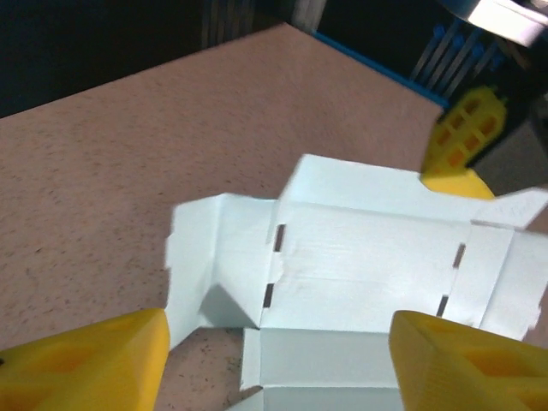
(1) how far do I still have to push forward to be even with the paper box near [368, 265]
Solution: 135 mm
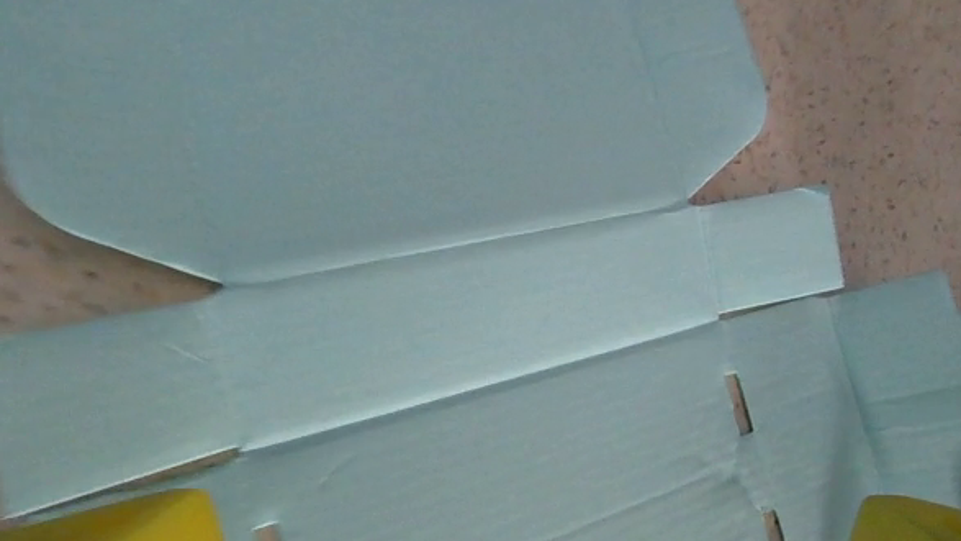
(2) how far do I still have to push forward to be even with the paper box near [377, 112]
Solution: 116 mm
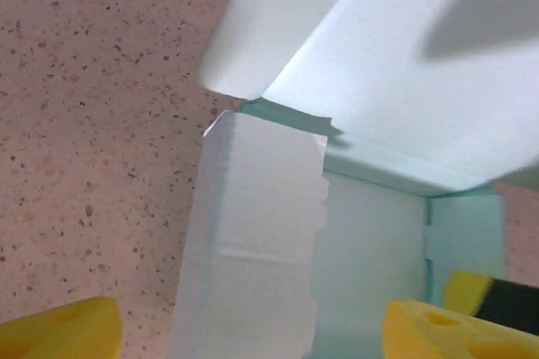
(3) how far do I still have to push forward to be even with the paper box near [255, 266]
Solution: 34 mm
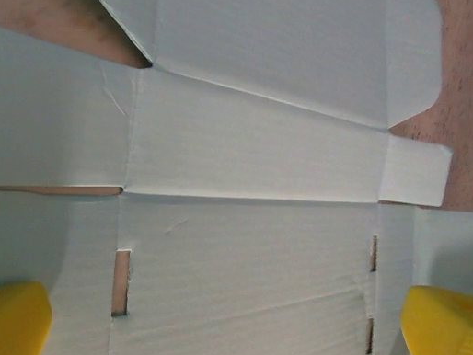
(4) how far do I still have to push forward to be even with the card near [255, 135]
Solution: 68 mm
